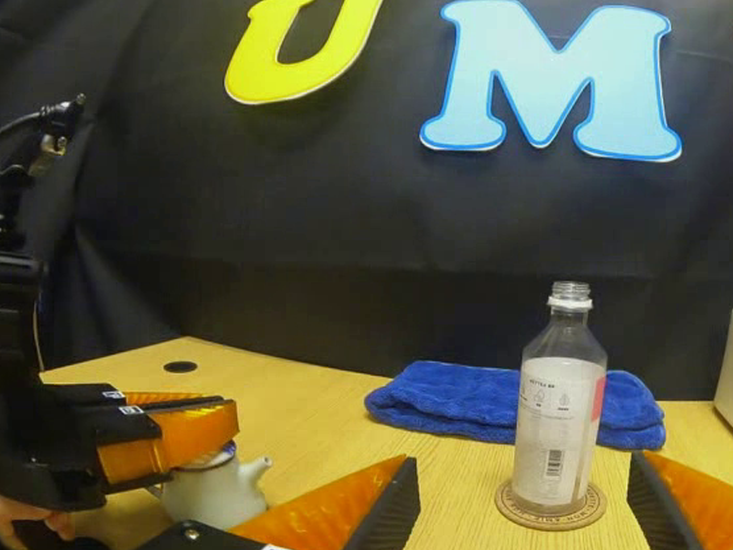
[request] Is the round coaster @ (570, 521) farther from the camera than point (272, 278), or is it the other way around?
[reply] point (272, 278)
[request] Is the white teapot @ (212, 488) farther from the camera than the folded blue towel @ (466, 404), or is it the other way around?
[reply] the folded blue towel
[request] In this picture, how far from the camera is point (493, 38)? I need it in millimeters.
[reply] 487 mm
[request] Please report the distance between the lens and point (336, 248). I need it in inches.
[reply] 22.8 in
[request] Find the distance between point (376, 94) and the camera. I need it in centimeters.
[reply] 55.1 cm
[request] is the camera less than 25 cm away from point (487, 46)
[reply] no
